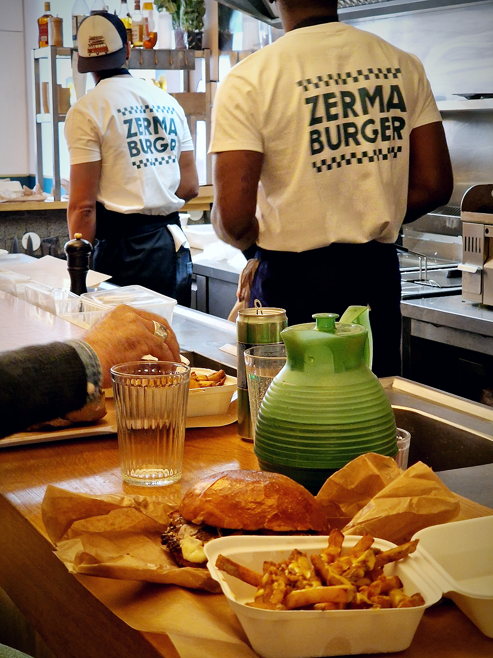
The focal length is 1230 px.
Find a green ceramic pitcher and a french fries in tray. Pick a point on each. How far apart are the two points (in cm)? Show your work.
Green ceramic pitcher: pixel (325, 401), depth: about 106.8 cm
French fries in tray: pixel (328, 579), depth: about 85.2 cm
Offset across the image: about 11.1 cm
Depth offset = 106.8 - 85.2 = 21.6 cm
Total distance = sqrt(offset across the image^2 + depth offset^2) = sqrt(11.1^2 + 21.6^2) = 24.3 cm
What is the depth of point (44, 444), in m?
1.279
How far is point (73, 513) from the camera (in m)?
0.973
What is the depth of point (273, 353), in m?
1.246
